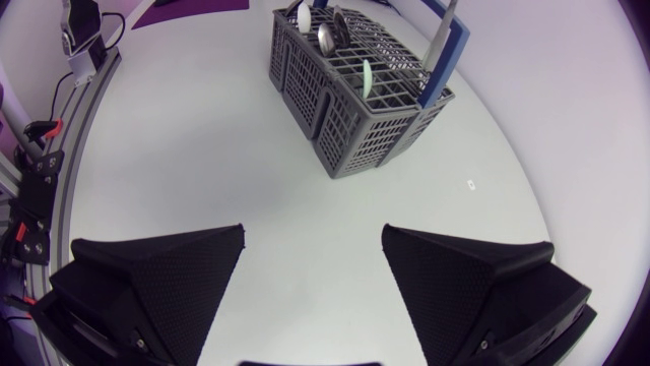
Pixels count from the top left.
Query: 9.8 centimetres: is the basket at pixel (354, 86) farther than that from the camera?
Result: yes
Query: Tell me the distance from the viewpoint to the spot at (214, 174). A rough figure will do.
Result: about 25 centimetres
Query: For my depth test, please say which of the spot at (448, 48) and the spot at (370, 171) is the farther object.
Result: the spot at (370, 171)
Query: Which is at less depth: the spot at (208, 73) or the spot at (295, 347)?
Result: the spot at (295, 347)
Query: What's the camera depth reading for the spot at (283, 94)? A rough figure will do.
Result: about 32 centimetres
